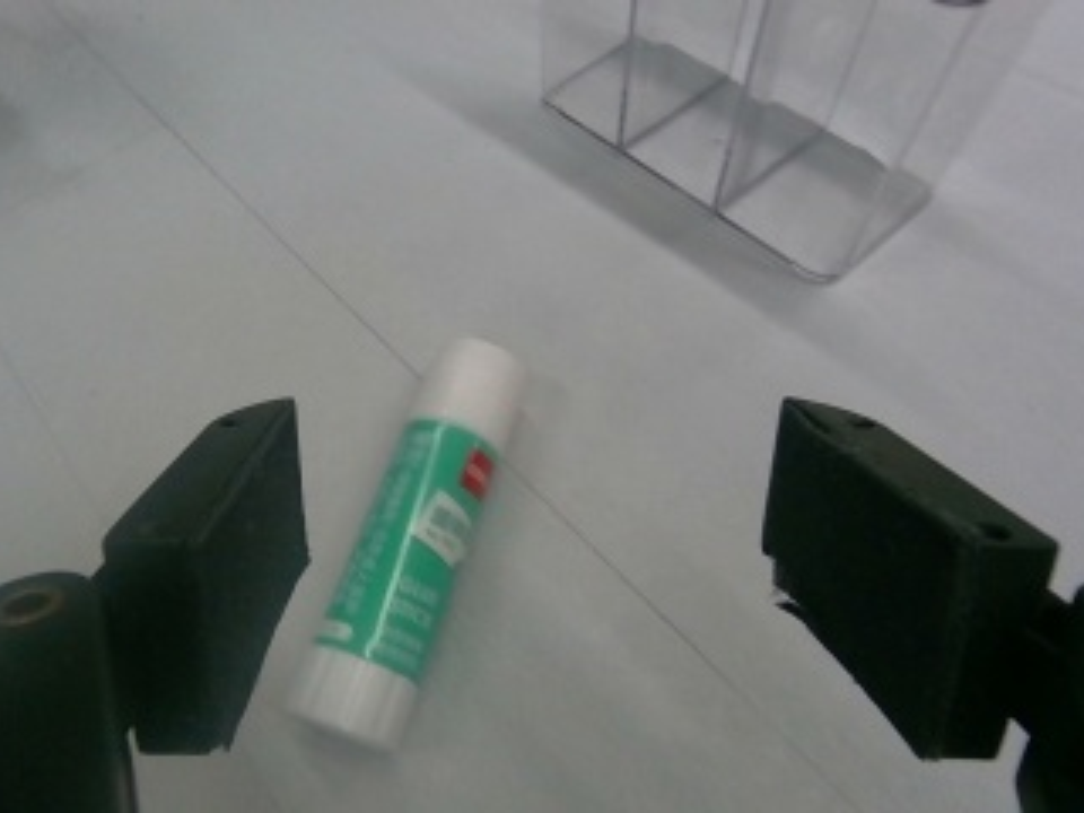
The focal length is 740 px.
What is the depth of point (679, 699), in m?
0.165
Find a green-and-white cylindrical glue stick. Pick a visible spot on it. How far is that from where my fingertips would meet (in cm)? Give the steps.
Where the fingertips would meet: pixel (527, 448), depth ≈ 11.2 cm
Green-and-white cylindrical glue stick: pixel (418, 526), depth ≈ 16.3 cm
Forward = object depth − fingertip depth = 16.3 − 11.2 = 5.1 cm
Right of the fingertips ≈ -2.0 cm
Down from the fingertips ≈ 2.0 cm
Distance = √(forward² + right² + down²) = √(5.1² + (-2.0)² + 2.0²) = 5.8 cm
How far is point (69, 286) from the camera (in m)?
0.244
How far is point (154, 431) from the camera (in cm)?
21.2
